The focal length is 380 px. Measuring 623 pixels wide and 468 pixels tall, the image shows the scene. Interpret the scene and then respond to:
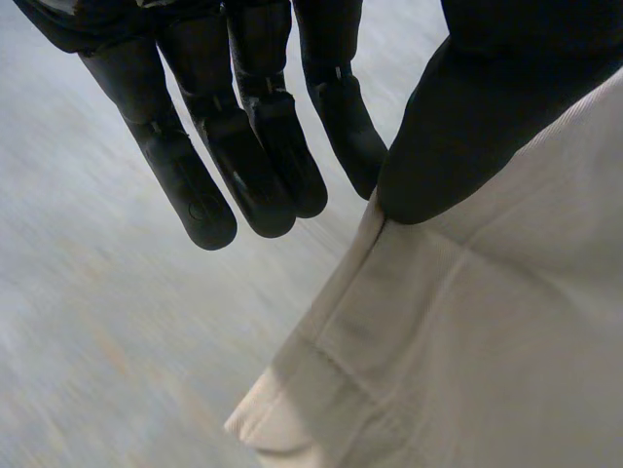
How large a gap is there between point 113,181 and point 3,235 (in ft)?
0.686

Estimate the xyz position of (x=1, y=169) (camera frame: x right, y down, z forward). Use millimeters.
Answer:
(-599, -131, 730)

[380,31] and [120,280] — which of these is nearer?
[120,280]

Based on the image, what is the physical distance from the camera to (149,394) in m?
0.542

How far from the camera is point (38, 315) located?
1.992 ft

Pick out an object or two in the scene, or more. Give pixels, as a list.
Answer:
- khaki shorts [486, 361]

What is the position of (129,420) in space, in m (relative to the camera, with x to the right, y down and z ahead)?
(-0.255, 0.256, 0.530)

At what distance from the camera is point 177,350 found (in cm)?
56.4

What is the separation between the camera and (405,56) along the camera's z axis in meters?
0.764

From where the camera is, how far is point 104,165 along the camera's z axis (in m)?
0.706

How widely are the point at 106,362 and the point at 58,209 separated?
30.5 centimetres

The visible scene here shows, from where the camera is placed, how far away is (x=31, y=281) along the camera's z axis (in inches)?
24.93

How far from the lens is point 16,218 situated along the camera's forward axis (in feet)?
2.243

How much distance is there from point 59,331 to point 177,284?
0.196 meters

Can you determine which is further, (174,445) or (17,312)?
(17,312)

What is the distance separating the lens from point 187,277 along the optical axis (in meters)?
0.611

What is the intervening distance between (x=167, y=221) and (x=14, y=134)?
0.410m

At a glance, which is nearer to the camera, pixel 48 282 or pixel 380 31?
pixel 48 282
